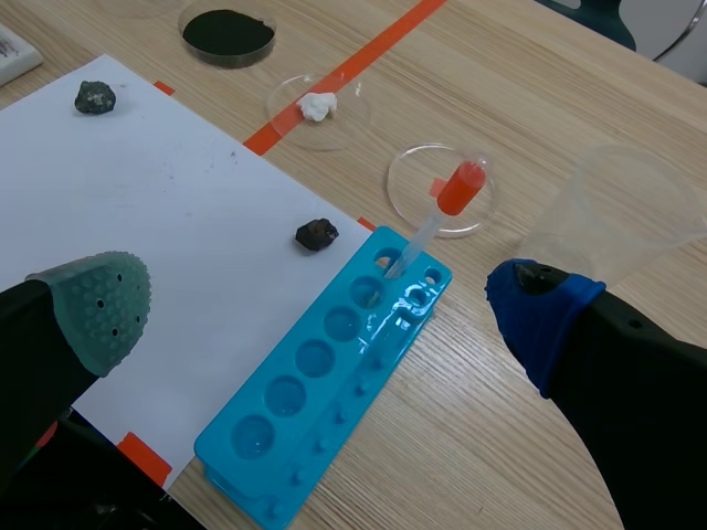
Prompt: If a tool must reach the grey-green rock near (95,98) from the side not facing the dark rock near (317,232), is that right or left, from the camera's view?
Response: left

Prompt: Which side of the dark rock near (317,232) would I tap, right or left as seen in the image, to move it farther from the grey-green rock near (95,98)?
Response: left

